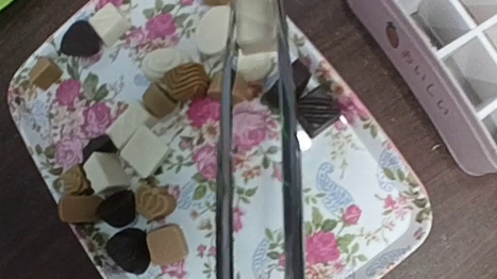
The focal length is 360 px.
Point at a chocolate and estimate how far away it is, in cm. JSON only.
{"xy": [127, 247], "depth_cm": 23.2}
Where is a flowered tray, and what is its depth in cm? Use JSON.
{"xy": [366, 202], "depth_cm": 23.5}
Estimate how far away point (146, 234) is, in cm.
24.6
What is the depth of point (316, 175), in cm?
23.8
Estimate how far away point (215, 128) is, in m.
0.24
